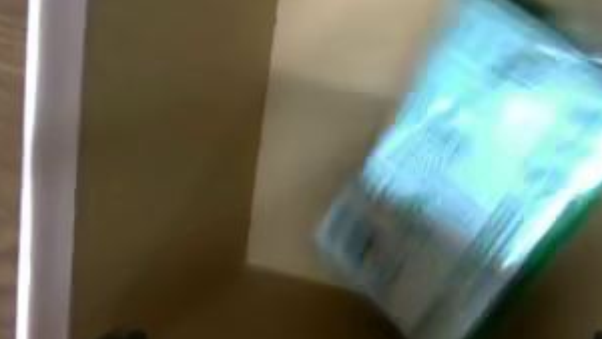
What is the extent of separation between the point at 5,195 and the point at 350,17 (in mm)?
156

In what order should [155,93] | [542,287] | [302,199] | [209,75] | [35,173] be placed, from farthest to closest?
1. [302,199]
2. [542,287]
3. [209,75]
4. [155,93]
5. [35,173]

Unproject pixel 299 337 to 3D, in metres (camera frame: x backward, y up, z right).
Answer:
(-0.190, -0.048, 0.000)

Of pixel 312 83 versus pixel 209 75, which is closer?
pixel 209 75

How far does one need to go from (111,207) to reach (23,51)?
0.127m

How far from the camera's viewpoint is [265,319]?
7.78 inches

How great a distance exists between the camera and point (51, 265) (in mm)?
134

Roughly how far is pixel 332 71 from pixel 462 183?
59mm

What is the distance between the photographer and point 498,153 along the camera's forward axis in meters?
0.162

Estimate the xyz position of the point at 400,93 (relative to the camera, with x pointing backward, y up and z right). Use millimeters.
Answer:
(-197, 23, 31)

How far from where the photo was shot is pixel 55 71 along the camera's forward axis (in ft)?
0.397

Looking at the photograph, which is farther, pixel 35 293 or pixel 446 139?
pixel 446 139

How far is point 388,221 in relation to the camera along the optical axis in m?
0.179

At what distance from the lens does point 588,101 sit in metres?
0.151

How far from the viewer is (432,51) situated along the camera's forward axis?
17.4cm

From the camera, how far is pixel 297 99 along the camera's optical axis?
0.209 metres

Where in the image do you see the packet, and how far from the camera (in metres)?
(494,181), 0.164 metres

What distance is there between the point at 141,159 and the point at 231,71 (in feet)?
0.147
